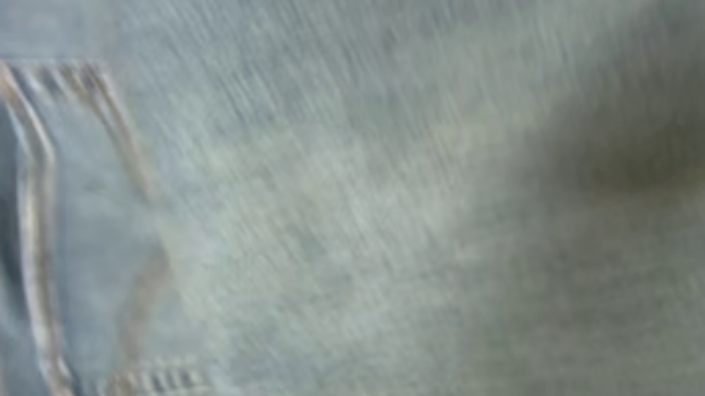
[request] Find the depth of the point at (567, 70). Reply in plain English.
[reply] The point at (567, 70) sits about 8.0 inches away.
[request] Find the depth of the point at (223, 207). Reply in plain English.
[reply] The point at (223, 207) sits about 10.6 inches away.
[request] Find the depth of the point at (642, 299). Reply in plain English.
[reply] The point at (642, 299) sits about 7.8 inches away.
[request] Find the depth of the point at (154, 92). Reply in plain English.
[reply] The point at (154, 92) sits about 10.9 inches away.
[request] Find the depth of the point at (223, 215). Reply in plain English.
[reply] The point at (223, 215) sits about 10.6 inches away.
[request] Find the depth of the point at (605, 43). Reply in plain English.
[reply] The point at (605, 43) sits about 7.7 inches away.
[request] How far does the camera sit from the point at (428, 60)? Reply in plain English.
[reply] Roughly 8.8 inches from the viewpoint.
